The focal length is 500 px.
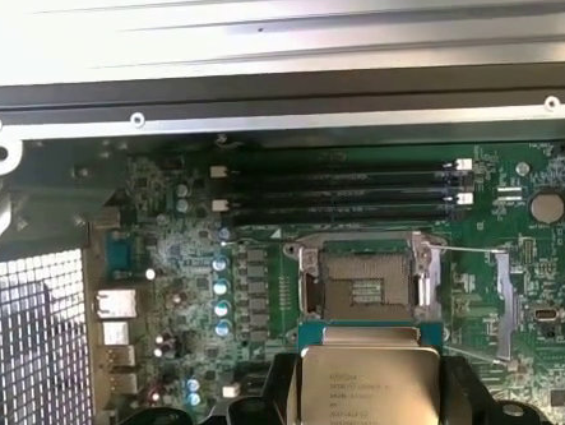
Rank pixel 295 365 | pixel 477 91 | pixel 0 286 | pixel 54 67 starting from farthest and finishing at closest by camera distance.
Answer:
pixel 54 67, pixel 0 286, pixel 477 91, pixel 295 365

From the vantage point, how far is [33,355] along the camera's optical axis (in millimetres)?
240

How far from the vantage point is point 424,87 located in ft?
0.536

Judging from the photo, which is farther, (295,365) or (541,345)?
(541,345)

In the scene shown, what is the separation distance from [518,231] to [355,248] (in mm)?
104

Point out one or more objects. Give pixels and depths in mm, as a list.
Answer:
- cpu (366, 407): 137 mm

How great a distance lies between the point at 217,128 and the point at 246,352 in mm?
195

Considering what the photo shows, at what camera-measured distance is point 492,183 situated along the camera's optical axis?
1.003 ft

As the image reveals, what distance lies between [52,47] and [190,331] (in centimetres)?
21.6

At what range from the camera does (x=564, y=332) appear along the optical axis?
0.300m

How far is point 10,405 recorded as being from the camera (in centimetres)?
21.8

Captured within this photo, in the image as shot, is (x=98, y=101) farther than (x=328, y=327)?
Yes

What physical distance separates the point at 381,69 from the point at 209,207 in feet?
0.613

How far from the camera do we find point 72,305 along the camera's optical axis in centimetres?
28.5

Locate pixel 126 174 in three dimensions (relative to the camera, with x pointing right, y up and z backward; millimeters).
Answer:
(-101, 25, -337)

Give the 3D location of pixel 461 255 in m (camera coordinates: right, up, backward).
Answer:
(0.113, -0.027, -0.309)

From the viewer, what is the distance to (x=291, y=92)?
6.66 inches

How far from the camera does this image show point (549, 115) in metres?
0.160
